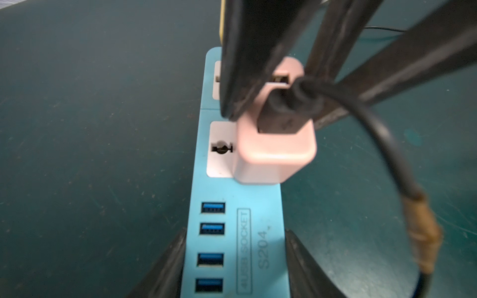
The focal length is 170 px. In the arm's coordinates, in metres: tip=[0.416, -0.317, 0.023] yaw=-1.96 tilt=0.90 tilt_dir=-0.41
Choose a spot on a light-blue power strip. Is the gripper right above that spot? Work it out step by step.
Light-blue power strip: at (249, 271)
Where the gripper would land: (236, 240)
Gap right in the picture ≈ 0.006 m
Gap up in the picture ≈ -0.013 m
Picture right, in the arm's axes = (cos(yaw), sin(yaw)) = (cos(-1.96), sin(-1.96)) = (-0.379, -0.925)
Picture up, in the arm's axes = (-sin(yaw), cos(yaw)) = (0.925, -0.379)
Move = gap right × picture right + gap up × picture up = 0.006 × (-0.379, -0.925) + (-0.013) × (0.925, -0.379) = (-0.014, -0.001) m
New position = tip + move = (0.416, -0.317) + (-0.014, -0.001) = (0.402, -0.318) m
Distance to move = √((-0.014)² + (-0.001)²) = 0.014 m
Lined up (within 0.02 m)? 0.014 < 0.02, so yes
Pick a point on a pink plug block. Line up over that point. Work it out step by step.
Pink plug block: at (270, 155)
Where the gripper would land: (236, 240)
Gap right in the picture ≈ 0.011 m
Gap up in the picture ≈ 0.027 m
Picture right, in the arm's axes = (cos(yaw), sin(yaw)) = (cos(-1.96), sin(-1.96)) = (-0.379, -0.925)
Picture up, in the arm's axes = (-sin(yaw), cos(yaw)) = (0.925, -0.379)
Move = gap right × picture right + gap up × picture up = 0.011 × (-0.379, -0.925) + 0.027 × (0.925, -0.379) = (0.021, -0.020) m
New position = tip + move = (0.416, -0.317) + (0.021, -0.020) = (0.437, -0.337) m
Distance to move = √(0.021² + (-0.020)²) = 0.029 m
Lined up before the move (within 0.02 m)? 0.029 ≥ 0.02, so no
